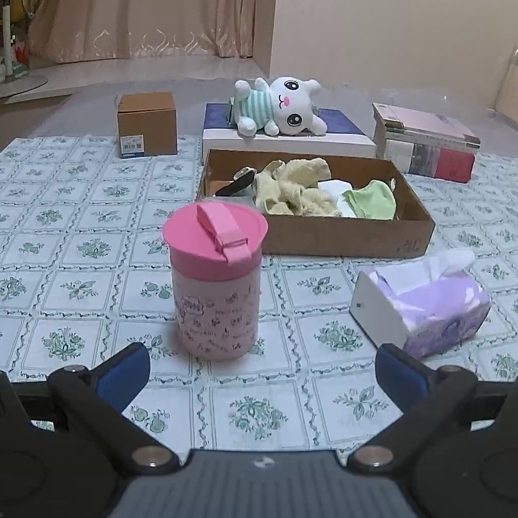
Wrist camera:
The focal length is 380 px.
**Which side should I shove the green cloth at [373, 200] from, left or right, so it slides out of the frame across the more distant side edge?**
right

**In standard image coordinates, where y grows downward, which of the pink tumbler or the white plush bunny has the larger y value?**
the pink tumbler

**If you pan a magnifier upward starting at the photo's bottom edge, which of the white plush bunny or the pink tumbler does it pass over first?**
the pink tumbler

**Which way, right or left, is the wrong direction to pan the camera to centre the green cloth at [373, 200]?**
left

